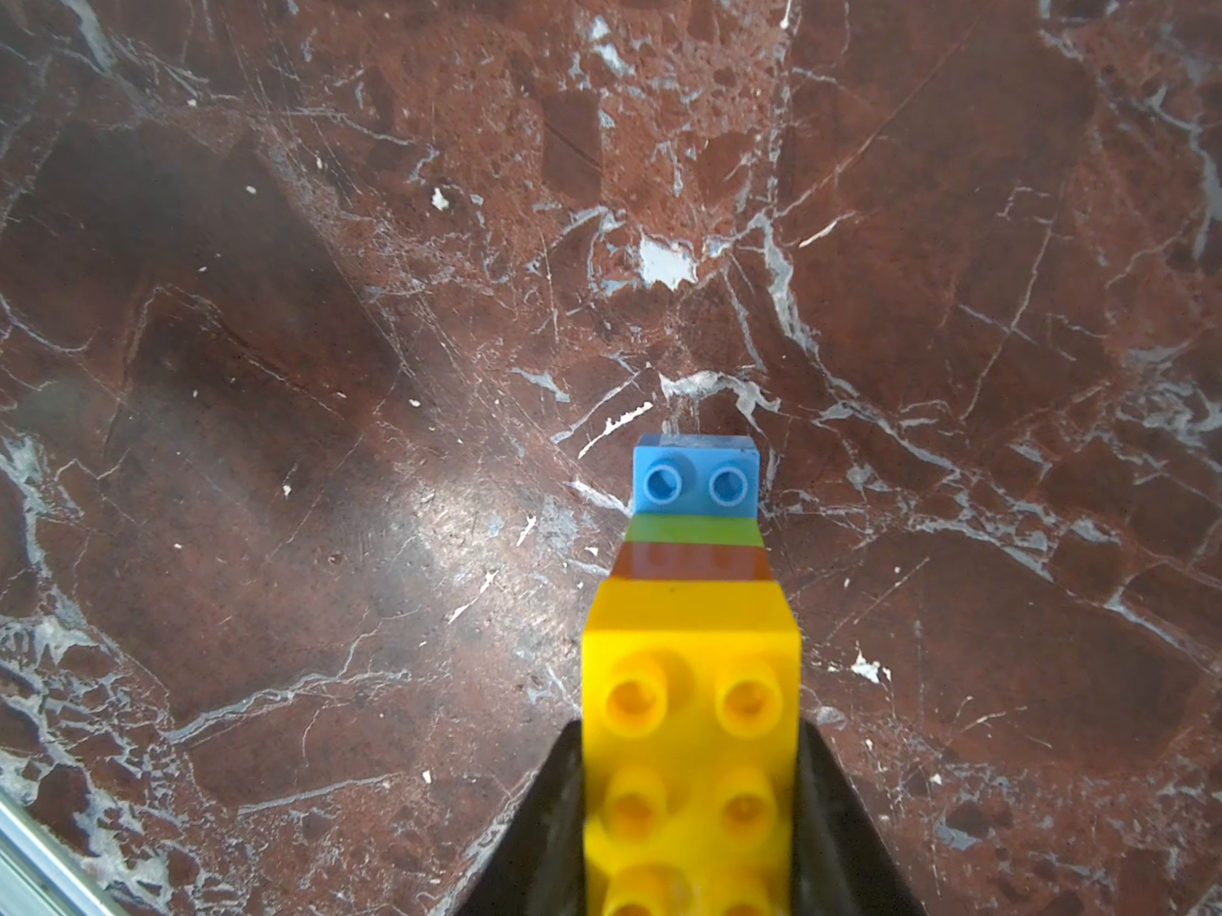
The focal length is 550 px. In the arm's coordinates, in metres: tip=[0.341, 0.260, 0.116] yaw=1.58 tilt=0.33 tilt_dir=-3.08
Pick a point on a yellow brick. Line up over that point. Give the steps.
Yellow brick: at (685, 640)
Where the gripper would land: (688, 745)
Error right in the picture ≈ -0.001 m
Error up in the picture ≈ 0.024 m
Picture right, in the arm's axes = (cos(yaw), sin(yaw)) = (cos(1.58), sin(1.58)) = (-0.009, 1.000)
Picture up, in the arm's axes = (-sin(yaw), cos(yaw)) = (-1.000, -0.009)
Move = error right × picture right + error up × picture up = -0.001 × (-0.009, 1.000) + 0.024 × (-1.000, -0.009) = (-0.024, -0.001) m
Target = tip + move = (0.341, 0.260) + (-0.024, -0.001) = (0.317, 0.259) m
Distance to move = √((-0.024)² + (-0.001)²) = 0.024 m
Already lined up (within 0.02 m)? 0.024 ≥ 0.02, so no
